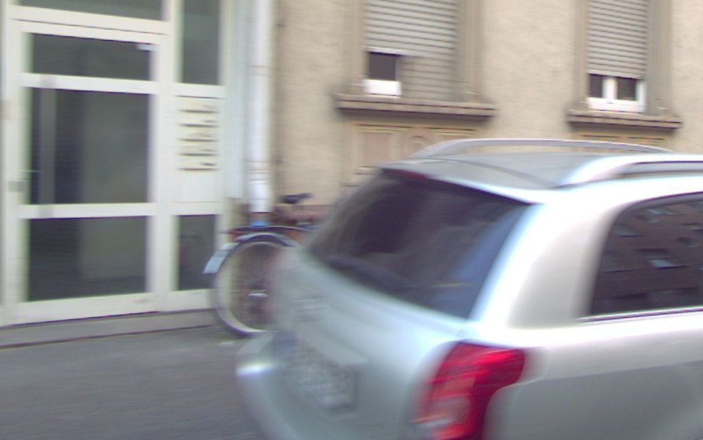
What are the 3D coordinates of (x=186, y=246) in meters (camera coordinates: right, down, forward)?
(-1.45, 0.22, 6.55)

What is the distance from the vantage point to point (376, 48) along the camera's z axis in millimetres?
6101

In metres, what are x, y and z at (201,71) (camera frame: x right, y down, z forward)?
(-1.36, -1.32, 6.58)

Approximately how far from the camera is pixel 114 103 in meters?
7.03

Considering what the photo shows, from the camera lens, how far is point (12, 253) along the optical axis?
532cm

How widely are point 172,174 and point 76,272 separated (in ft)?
7.31

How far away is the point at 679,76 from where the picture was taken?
7417 mm

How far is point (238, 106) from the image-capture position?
18.2 ft

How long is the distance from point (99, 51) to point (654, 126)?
5.73 m

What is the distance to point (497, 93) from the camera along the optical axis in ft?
21.1

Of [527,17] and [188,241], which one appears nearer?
[527,17]

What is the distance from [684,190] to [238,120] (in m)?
3.83

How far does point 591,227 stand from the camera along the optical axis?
210 centimetres

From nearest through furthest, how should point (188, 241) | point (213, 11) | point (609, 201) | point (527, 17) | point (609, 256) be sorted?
1. point (609, 201)
2. point (609, 256)
3. point (213, 11)
4. point (527, 17)
5. point (188, 241)

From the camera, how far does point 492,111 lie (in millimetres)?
6262

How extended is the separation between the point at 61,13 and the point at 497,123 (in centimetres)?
371

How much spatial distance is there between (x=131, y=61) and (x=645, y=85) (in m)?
5.39

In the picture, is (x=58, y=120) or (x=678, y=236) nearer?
(x=678, y=236)

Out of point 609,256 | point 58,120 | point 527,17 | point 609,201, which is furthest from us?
point 527,17

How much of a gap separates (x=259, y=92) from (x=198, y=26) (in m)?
1.35

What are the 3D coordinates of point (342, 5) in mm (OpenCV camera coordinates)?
(-73, -1700, 5720)

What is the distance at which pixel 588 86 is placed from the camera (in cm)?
800

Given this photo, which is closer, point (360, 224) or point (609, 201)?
point (609, 201)
